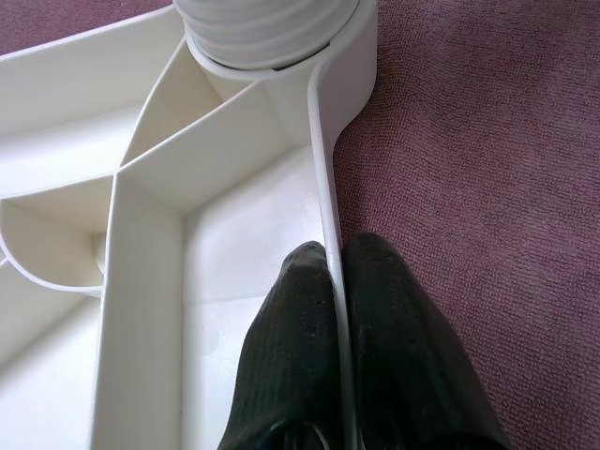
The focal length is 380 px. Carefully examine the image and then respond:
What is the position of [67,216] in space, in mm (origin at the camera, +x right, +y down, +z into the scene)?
(-90, -4, 142)

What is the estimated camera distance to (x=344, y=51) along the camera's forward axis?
10.4cm

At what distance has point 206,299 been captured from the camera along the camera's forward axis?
5.08 inches

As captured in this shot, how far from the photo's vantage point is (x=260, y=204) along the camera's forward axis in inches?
5.28

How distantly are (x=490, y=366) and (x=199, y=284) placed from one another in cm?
9.2

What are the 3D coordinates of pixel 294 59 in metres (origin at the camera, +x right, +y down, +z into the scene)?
(-0.003, -0.046, 0.104)

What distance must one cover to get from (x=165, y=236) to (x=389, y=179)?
8.0 centimetres

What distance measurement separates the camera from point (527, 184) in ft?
0.366

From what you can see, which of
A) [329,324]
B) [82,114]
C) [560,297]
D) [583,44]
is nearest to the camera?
[329,324]

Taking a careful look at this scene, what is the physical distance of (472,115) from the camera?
0.409 feet

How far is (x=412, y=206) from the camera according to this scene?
11.9 cm

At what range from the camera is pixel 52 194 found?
0.134 meters

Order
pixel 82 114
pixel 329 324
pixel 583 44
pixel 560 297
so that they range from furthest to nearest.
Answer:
pixel 82 114 → pixel 583 44 → pixel 560 297 → pixel 329 324

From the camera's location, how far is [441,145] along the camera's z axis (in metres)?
0.124

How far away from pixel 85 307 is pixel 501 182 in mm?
149

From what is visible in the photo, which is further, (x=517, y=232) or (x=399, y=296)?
(x=517, y=232)

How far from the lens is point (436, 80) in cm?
13.3

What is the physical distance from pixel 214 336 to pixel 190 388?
17mm

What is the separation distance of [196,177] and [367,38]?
2.78 inches

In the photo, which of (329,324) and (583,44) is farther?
(583,44)

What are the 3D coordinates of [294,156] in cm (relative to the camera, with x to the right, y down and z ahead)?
(-0.4, -2.4, 13.4)

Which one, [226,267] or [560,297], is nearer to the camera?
[560,297]

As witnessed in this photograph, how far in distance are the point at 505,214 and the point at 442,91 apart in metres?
0.049
